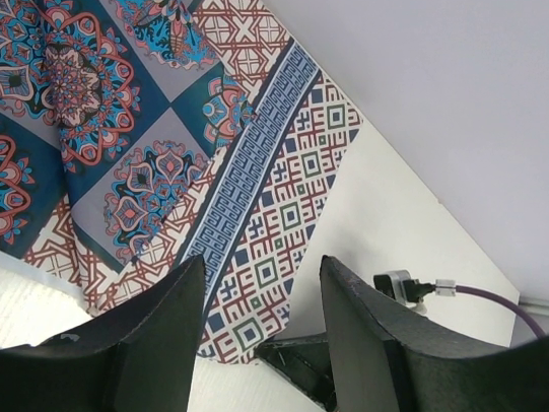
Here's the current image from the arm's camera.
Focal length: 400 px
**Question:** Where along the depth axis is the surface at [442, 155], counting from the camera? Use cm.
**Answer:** 50.1 cm.

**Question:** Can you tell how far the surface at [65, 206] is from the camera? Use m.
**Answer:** 0.270 m.

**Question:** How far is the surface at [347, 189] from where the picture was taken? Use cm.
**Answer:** 46.6 cm.

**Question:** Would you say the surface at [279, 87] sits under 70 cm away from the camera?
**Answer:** Yes.

